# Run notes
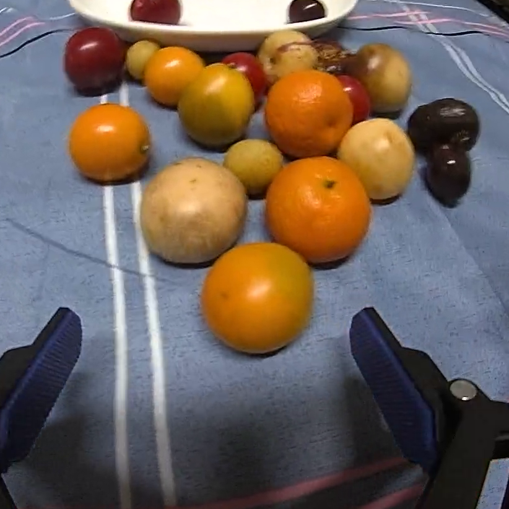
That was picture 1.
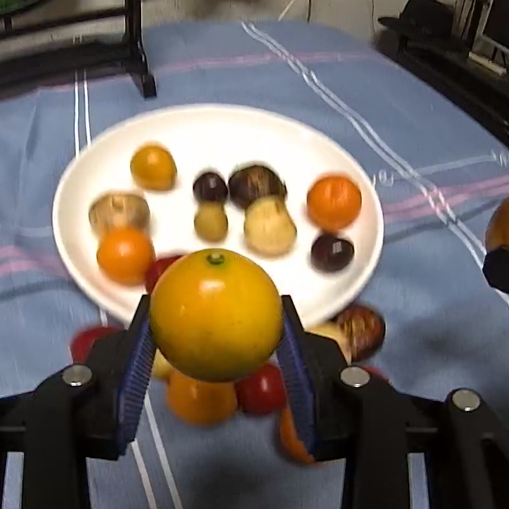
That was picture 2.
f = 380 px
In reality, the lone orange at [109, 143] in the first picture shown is 3.8 cm wide.
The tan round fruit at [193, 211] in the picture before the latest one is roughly 4.2 cm across.
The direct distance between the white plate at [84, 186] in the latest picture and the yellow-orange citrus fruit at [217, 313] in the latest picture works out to 24.0 cm.
